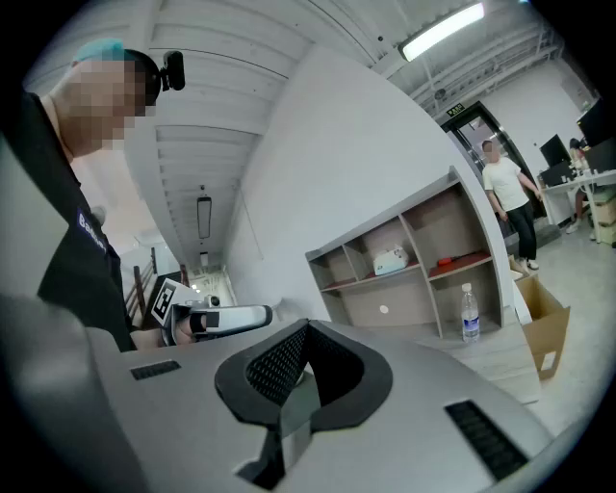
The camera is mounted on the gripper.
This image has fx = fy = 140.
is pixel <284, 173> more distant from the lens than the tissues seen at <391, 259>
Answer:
Yep
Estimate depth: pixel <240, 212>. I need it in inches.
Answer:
87.4 inches
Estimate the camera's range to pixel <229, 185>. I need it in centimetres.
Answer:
204.3 centimetres
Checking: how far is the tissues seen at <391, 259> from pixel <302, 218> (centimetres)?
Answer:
74.7 centimetres
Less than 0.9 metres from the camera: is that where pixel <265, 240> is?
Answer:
Nope
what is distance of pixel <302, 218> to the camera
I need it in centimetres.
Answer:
113.6 centimetres
